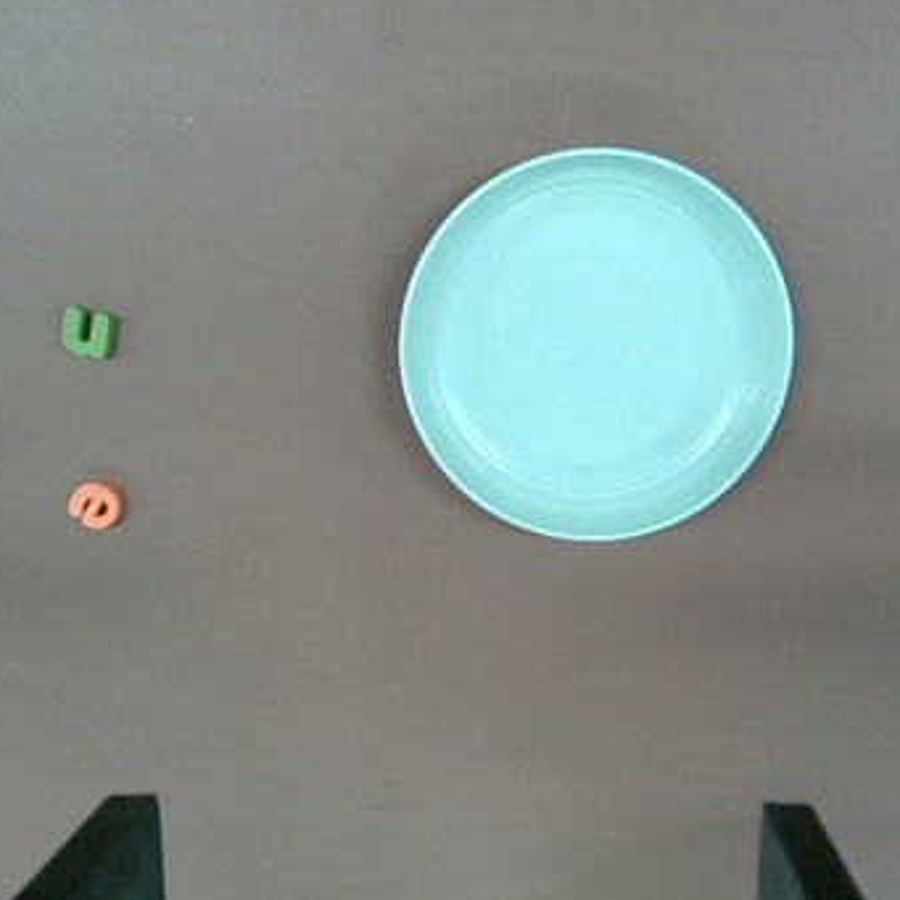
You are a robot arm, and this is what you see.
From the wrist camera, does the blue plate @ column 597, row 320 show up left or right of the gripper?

right

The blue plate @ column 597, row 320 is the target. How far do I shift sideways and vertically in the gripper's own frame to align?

right: 0.046 meters; up: 0.086 meters

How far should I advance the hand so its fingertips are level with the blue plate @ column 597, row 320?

roughly 0.380 meters

